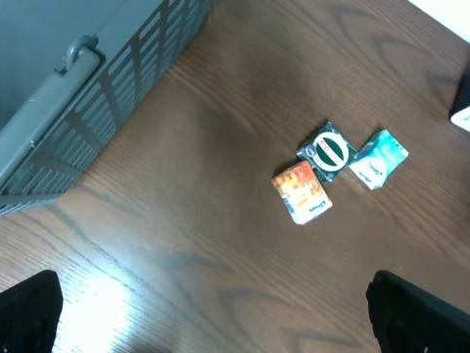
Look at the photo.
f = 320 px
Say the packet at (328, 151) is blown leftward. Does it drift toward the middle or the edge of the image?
the middle
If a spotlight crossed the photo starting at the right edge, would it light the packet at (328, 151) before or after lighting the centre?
before
